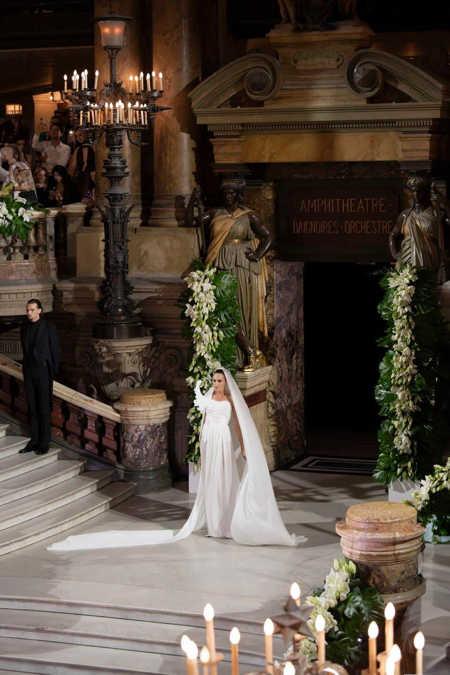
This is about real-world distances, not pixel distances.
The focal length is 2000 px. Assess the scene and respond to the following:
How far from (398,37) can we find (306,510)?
6.25 m

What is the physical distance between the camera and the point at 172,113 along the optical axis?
22.7 m

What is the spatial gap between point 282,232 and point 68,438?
3405 mm

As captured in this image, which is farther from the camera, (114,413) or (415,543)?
(114,413)

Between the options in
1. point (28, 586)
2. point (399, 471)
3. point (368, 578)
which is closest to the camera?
point (368, 578)

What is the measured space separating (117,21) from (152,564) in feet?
18.3

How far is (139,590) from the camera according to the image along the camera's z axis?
15721mm

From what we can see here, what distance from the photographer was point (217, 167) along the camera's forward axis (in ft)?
72.0

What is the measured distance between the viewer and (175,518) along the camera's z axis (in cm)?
1946

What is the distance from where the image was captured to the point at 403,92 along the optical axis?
66.9 ft

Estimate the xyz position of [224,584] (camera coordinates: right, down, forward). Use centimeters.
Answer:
(-1, 198, 1603)

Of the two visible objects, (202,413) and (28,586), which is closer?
(28,586)

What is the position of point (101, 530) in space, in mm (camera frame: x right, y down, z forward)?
(-1144, 1795, 18601)

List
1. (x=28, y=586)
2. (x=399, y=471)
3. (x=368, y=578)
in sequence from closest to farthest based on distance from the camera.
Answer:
1. (x=368, y=578)
2. (x=28, y=586)
3. (x=399, y=471)

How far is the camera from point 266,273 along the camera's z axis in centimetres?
2229

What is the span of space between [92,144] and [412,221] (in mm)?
3444

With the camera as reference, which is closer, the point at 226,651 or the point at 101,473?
the point at 226,651

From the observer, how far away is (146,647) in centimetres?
1457

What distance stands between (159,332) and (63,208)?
221 centimetres

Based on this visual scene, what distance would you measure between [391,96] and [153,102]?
96.3 inches

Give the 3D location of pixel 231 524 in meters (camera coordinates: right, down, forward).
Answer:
(0.05, 1.69, 18.02)

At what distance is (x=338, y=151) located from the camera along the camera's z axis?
21270 millimetres

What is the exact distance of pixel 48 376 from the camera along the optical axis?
20.1m
